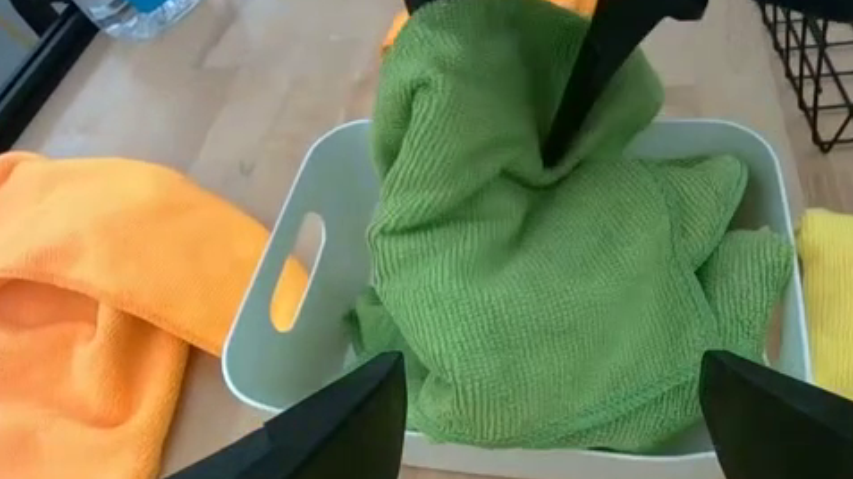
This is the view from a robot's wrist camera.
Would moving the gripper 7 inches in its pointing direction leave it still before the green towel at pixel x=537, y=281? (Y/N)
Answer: N.
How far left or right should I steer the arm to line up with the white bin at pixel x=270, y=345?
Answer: 4.1 inches left.
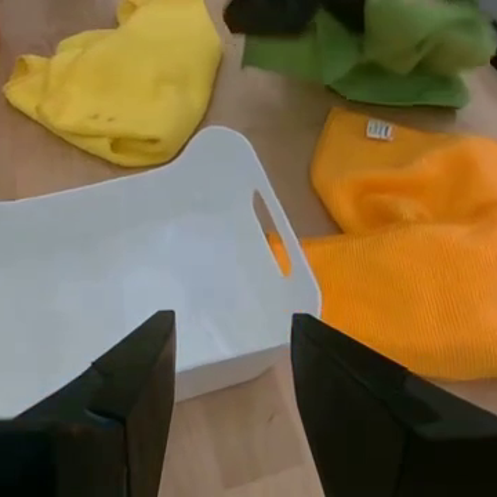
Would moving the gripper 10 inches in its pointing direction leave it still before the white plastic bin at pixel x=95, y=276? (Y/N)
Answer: N.
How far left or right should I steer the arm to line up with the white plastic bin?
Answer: 2.9 inches left.
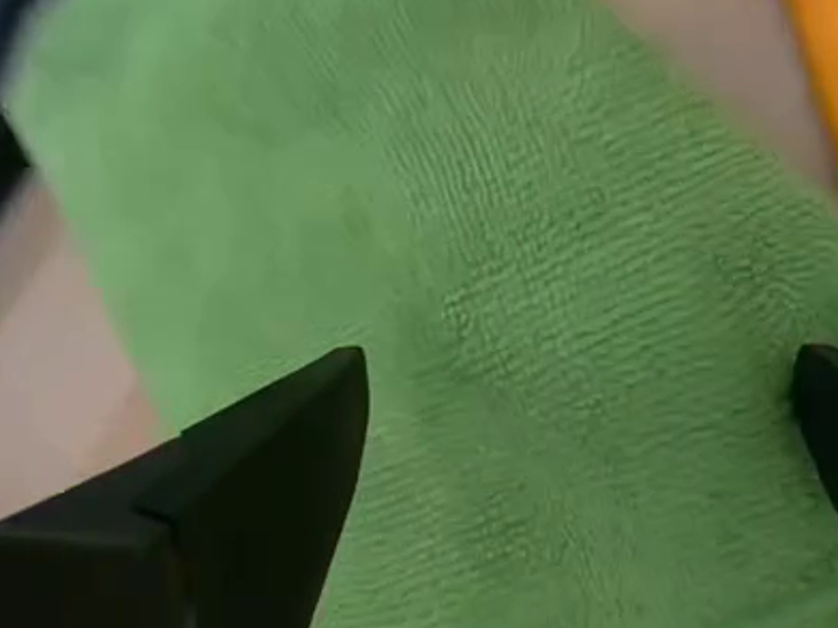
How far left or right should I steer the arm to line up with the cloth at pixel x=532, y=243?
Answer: 0.3 inches left.
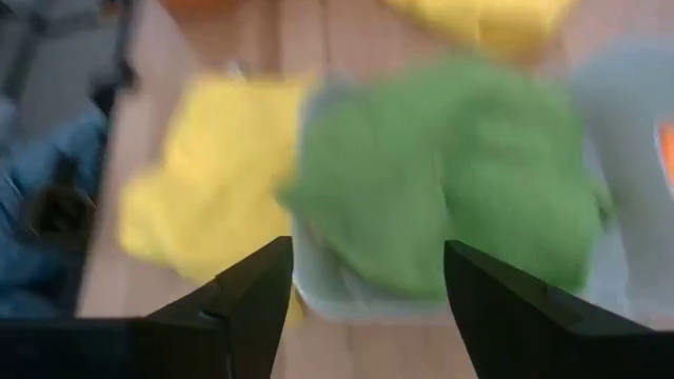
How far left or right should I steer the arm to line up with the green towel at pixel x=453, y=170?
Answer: 1.9 inches right.
